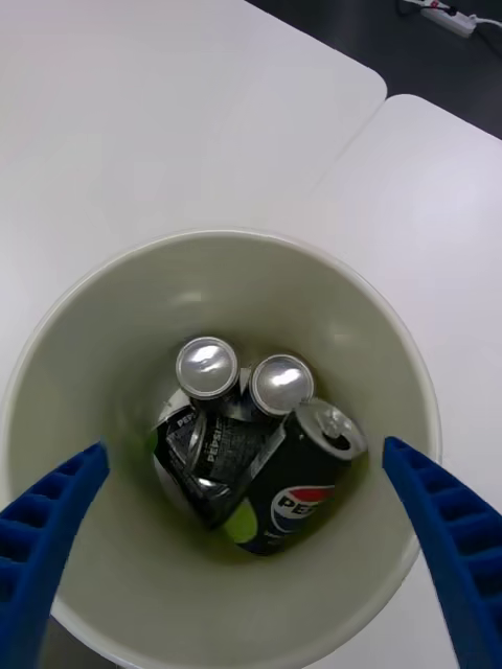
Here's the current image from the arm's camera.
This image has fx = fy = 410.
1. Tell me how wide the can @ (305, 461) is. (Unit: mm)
51 mm
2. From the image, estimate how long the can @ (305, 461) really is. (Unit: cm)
11.4 cm
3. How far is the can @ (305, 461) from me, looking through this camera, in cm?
25.0 cm
